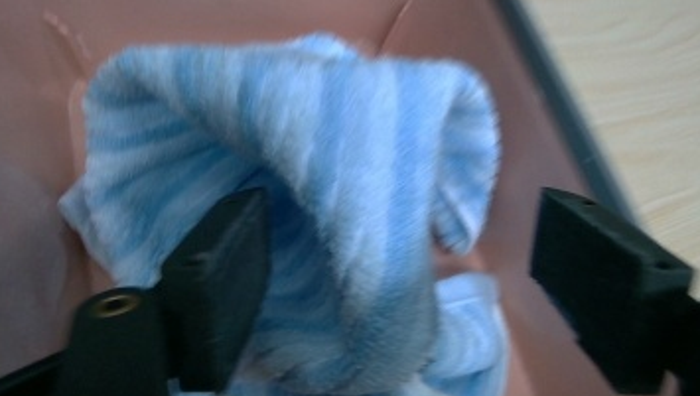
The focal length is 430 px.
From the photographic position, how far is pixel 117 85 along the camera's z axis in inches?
5.09

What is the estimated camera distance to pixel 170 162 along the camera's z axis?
0.151m

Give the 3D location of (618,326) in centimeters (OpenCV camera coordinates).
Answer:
(4.6, 2.2, 7.1)

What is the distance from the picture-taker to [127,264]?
15.4cm

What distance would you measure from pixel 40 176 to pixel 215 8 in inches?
4.10

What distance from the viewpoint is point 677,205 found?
281 mm

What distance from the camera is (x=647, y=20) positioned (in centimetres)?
35.2

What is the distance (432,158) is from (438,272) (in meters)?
0.120

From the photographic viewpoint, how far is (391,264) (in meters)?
0.106

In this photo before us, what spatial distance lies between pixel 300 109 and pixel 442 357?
4.55 inches

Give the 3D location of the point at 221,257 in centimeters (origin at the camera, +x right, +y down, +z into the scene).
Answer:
(-2.1, 1.0, 7.2)

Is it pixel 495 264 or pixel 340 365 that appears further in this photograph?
pixel 495 264

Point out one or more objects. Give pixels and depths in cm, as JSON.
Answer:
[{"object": "raised towel", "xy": [342, 198], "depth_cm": 10.4}]

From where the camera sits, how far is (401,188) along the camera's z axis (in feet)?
0.348

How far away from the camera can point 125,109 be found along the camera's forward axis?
0.137 metres

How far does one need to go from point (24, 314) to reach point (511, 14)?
20.7 cm

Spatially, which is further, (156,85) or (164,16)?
(164,16)
